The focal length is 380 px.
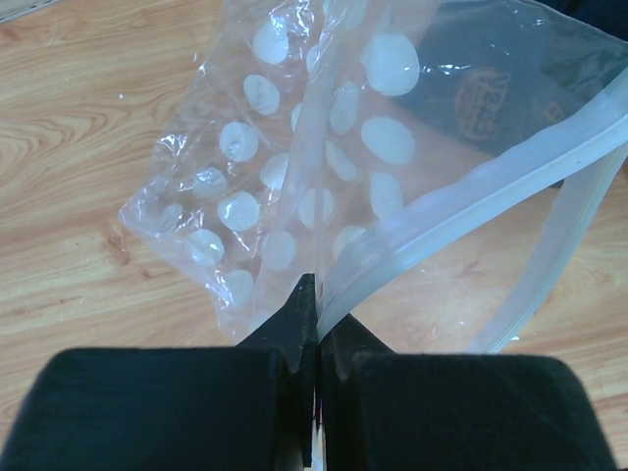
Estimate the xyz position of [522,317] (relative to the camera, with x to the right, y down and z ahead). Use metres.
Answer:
(0.163, 0.063, 0.306)

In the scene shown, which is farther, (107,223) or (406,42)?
(107,223)

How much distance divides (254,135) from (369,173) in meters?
0.092

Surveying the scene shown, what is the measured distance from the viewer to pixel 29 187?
0.303 meters

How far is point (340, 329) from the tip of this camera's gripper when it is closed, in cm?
5.5

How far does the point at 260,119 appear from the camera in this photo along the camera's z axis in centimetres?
28.9

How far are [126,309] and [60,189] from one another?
109 millimetres

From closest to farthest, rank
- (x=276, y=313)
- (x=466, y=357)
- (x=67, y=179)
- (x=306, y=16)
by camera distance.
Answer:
1. (x=466, y=357)
2. (x=276, y=313)
3. (x=306, y=16)
4. (x=67, y=179)

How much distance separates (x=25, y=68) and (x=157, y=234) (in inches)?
6.30

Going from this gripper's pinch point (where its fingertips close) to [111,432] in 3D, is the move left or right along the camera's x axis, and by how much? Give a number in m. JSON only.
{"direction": "left", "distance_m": 0.016}

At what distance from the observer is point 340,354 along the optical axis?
7.6 cm

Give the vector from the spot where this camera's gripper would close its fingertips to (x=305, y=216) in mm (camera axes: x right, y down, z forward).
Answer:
(-10, -36, 142)

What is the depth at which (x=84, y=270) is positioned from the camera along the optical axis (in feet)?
1.024

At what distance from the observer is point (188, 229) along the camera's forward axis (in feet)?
0.980

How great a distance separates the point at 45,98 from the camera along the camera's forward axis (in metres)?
0.293

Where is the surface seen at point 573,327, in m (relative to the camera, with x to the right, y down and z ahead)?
(0.207, 0.072, 0.310)

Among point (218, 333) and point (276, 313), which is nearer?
point (276, 313)

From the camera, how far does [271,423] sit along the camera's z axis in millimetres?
34

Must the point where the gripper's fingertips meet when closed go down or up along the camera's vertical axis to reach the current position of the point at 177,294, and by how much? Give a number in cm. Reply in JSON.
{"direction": "down", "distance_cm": 2.7}

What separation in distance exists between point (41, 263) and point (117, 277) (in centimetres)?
6.4

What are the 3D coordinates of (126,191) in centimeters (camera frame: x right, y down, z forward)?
(-15.4, -3.7, 30.2)

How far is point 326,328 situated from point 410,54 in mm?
253

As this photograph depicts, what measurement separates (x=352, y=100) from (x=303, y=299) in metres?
0.211

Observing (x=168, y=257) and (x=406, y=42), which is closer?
(x=406, y=42)

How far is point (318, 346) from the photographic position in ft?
0.276

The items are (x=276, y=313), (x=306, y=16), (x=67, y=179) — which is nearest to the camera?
(x=276, y=313)

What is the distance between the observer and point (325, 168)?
287mm
